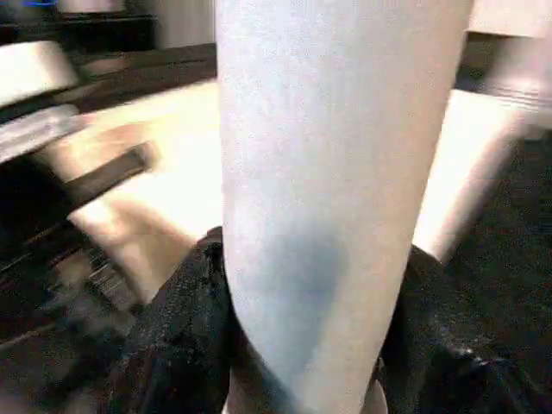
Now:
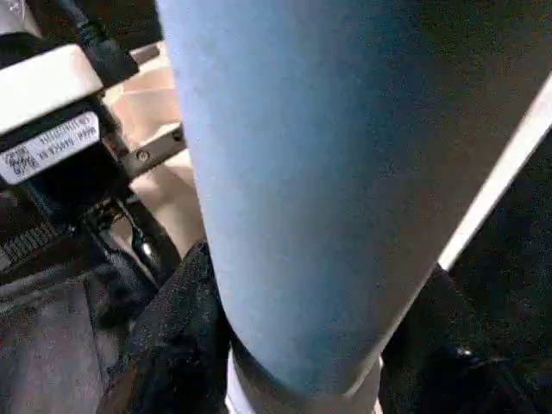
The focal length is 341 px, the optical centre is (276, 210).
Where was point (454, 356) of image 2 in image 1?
on the gripper
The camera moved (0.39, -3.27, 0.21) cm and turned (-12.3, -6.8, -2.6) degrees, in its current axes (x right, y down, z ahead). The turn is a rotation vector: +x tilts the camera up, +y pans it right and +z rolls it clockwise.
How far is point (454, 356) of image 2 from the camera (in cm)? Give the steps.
Match in image 1: it moves with the camera, so can't triangulate
Estimated depth ~ 6.7 cm
